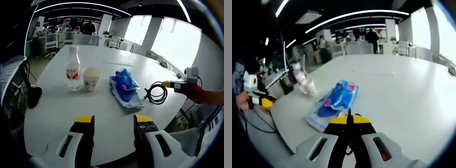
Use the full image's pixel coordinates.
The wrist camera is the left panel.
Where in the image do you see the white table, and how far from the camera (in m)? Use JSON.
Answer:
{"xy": [63, 108], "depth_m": 0.198}

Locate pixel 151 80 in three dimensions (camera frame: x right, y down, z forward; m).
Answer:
(0.307, -0.023, 0.550)

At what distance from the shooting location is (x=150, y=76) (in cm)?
60.9

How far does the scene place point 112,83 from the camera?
1.195ft

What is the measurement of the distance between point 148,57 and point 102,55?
2.142 m

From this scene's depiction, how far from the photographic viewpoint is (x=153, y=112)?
292 mm

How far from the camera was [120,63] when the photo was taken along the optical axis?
637 millimetres

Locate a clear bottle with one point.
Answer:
(72, 71)

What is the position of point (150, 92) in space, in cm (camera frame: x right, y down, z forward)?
(17.6, 4.6, 32.8)

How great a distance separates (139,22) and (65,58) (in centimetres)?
427.2

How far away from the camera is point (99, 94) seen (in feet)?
0.987

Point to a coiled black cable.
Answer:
[157, 92]

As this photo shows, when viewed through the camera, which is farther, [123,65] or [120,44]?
[120,44]

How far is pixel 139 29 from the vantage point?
2938 millimetres

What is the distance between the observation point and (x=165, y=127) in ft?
0.759

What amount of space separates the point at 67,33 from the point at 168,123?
9.877 feet

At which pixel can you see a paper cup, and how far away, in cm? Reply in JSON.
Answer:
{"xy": [91, 77], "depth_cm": 25.1}

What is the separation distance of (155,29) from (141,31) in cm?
93.6

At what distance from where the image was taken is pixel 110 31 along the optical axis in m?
5.081

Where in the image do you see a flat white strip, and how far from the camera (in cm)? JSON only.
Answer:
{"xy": [117, 63], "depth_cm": 62.3}

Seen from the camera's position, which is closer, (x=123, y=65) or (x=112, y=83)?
(x=112, y=83)

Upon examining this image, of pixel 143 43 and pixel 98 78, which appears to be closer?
pixel 98 78
